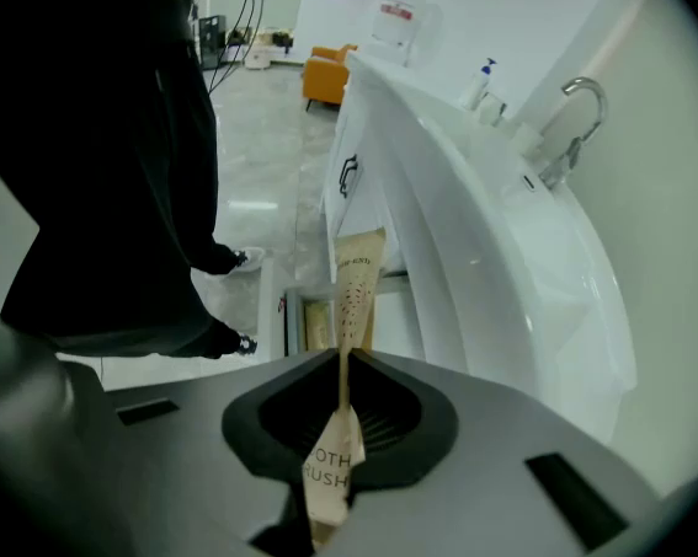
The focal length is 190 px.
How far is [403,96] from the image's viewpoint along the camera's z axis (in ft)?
0.560

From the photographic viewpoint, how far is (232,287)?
2.590ft

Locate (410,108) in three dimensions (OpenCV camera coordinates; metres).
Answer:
(0.074, -0.198, 0.161)

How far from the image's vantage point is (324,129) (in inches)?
53.99

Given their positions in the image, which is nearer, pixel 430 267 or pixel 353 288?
pixel 353 288

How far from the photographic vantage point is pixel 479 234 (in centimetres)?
11.2

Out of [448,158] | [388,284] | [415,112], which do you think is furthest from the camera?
[388,284]

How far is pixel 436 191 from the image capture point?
156 millimetres

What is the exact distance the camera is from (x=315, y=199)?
1043 mm

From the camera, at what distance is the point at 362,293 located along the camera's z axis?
12.3 centimetres

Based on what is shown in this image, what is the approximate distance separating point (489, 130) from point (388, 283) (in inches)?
21.70

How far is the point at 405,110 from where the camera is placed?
0.560 ft

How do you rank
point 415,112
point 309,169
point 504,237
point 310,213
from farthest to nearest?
point 309,169 > point 310,213 > point 415,112 > point 504,237

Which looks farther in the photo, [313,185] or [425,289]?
[313,185]

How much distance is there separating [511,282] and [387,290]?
22.8 cm

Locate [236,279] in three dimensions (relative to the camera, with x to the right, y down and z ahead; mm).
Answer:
(-531, 13, 803)

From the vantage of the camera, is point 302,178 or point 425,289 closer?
point 425,289

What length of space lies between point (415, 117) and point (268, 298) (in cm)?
27.4

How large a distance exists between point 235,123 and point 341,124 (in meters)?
1.419

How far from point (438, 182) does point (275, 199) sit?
1042mm

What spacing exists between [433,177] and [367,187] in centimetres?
24.0

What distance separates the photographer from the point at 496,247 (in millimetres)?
100

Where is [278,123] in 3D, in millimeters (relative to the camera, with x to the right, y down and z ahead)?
(-633, -1380, 1275)
